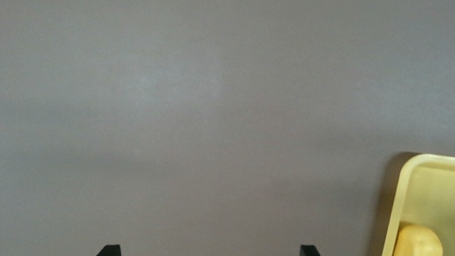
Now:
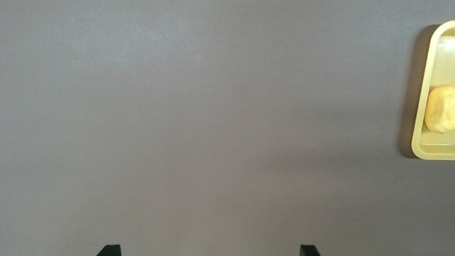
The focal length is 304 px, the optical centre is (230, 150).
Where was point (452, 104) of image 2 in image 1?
[424, 253]
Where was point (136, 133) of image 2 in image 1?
[63, 221]
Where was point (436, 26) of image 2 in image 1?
[411, 154]
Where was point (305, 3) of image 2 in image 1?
[256, 109]
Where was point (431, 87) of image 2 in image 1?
[402, 222]
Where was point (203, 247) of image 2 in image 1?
out of view
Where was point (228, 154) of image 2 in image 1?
out of view
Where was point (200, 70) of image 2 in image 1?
[136, 165]
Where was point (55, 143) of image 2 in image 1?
out of view
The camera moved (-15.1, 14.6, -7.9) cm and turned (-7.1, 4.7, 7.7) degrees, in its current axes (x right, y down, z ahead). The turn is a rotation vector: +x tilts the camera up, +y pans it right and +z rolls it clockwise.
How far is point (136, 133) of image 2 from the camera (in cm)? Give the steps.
Same point in image 1: (63, 221)
Lens distortion: small
Corrected for the turn = (63, 221) rotated by (7.1, -4.7, -7.7) degrees = (43, 208)
Shift in x = 43 - 136 = -93 px
Pixels from centre = 43 - 230 = -187 px
Depth = (focal length · move right - pixels from centre · move ahead) / shift = (304 · (-15.1) - (-187) · (-7.9)) / (-93) = (-4590.4 - 1477.3) / (-93) = -6067.7 / (-93) = 65.2 cm
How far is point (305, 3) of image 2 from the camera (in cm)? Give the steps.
Same point in image 1: (256, 109)
Lens distortion: small
Corrected for the turn = (256, 109) rotated by (7.1, -4.7, -7.7) degrees = (223, 69)
Shift in x = 223 - 305 = -82 px
Pixels from centre = 223 - 230 = -7 px
Depth = (focal length · move right - pixels from centre · move ahead) / shift = (304 · (-15.1) - (-7) · (-7.9)) / (-82) = (-4590.4 - 55.3) / (-82) = -4645.7 / (-82) = 56.7 cm
